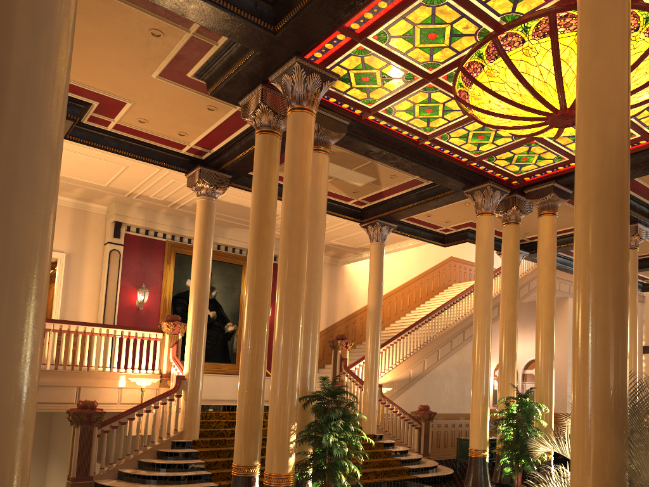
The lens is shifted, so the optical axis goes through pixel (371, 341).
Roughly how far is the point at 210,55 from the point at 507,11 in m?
3.73

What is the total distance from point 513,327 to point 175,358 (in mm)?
6635

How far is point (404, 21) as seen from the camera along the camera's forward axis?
6371 mm

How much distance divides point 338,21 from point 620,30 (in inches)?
132

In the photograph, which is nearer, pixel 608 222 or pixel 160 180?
pixel 608 222

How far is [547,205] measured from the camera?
10.4 m

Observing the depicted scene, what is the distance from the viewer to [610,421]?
347cm

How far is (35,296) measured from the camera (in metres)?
1.48

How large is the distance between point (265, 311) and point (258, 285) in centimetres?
36

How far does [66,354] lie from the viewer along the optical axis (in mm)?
13224

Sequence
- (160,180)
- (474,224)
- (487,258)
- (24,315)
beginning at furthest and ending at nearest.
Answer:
(474,224), (160,180), (487,258), (24,315)

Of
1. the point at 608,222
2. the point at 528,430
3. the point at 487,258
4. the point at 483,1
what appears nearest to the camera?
the point at 608,222

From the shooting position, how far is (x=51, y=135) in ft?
4.99

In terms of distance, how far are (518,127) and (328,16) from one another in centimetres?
319

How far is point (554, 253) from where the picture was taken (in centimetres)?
1035

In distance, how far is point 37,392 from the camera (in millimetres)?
1525

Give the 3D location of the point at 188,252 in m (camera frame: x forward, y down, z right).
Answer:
(14.98, -2.44, -4.91)

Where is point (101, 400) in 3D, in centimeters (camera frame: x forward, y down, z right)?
(1018, 108, -491)

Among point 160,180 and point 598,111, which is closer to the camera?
point 598,111

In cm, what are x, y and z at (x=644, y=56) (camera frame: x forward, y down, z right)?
(632, -328, 313)

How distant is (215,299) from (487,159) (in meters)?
8.69

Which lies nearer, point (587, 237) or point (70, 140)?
point (587, 237)

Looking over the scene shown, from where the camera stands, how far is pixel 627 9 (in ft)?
12.3
